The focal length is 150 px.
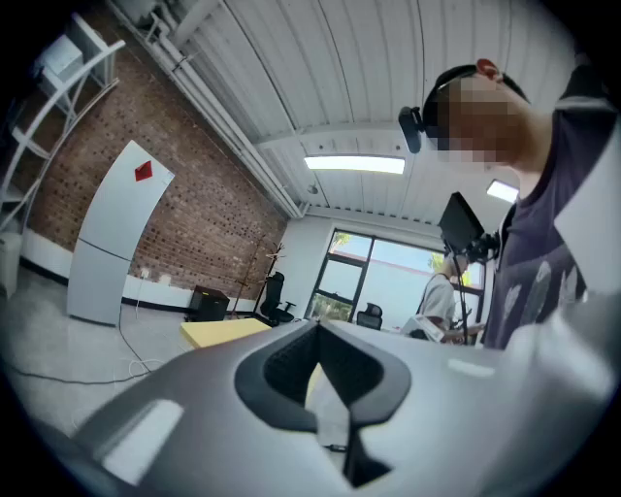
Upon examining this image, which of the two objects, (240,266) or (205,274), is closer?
(205,274)

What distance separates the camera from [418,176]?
1.633 meters

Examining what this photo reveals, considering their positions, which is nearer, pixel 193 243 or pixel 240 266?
pixel 193 243

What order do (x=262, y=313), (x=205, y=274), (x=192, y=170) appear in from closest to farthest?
(x=192, y=170)
(x=205, y=274)
(x=262, y=313)

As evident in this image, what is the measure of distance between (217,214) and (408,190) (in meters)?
2.950

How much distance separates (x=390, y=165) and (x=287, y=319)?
2.682 meters

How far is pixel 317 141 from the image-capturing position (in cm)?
172.6

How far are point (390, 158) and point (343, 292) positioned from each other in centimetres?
243.1

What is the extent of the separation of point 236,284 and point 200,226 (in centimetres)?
127.9

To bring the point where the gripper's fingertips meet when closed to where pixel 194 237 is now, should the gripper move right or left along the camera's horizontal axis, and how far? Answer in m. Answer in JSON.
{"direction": "left", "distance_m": 1.688}

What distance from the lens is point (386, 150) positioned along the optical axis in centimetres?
151.0

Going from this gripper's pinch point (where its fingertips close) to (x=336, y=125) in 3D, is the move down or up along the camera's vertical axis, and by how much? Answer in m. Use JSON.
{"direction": "up", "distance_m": 1.471}

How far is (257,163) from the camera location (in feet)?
6.581

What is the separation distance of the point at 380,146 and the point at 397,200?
106.3 centimetres

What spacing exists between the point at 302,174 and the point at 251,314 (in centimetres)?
307.4

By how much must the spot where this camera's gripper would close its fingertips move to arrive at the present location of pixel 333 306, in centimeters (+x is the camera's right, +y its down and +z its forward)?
(36.3, 111.9, 272.1)

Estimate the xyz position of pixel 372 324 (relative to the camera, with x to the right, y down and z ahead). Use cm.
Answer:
(76.0, 101.7, 174.7)

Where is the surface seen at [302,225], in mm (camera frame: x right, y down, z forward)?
(-306, -550, 3473)

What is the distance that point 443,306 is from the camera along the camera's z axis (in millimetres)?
535

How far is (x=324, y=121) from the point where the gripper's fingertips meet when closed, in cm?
205.3

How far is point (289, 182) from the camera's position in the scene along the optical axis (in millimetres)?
2828

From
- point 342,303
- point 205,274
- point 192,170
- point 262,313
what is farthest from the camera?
point 342,303

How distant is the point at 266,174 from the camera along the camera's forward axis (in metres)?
2.208

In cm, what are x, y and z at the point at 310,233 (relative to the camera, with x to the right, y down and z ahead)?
(-11.4, -34.7, 333.3)

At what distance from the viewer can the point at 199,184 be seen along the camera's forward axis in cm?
158.2

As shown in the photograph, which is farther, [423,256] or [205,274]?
[423,256]

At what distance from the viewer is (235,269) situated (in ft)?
8.091
